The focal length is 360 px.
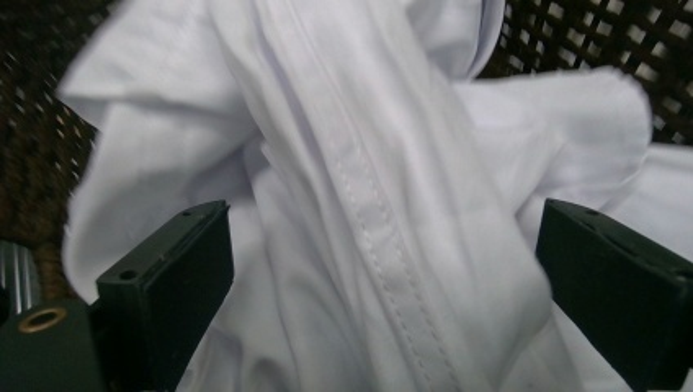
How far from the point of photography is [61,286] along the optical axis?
0.143 m

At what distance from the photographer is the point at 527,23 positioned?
7.74 inches

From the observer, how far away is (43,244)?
0.151m

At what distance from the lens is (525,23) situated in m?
0.198

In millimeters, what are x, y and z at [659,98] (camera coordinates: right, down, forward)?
(137, -42, 153)

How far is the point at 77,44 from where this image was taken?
218 mm

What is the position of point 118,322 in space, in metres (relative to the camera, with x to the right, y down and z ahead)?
(-0.038, 0.022, 0.059)

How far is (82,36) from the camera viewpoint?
0.218 meters

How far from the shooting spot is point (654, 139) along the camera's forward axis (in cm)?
16.0

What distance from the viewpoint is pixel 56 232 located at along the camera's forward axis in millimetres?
160

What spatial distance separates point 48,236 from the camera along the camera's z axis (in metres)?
0.156

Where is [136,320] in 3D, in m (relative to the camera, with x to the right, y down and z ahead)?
(-0.035, 0.021, 0.059)
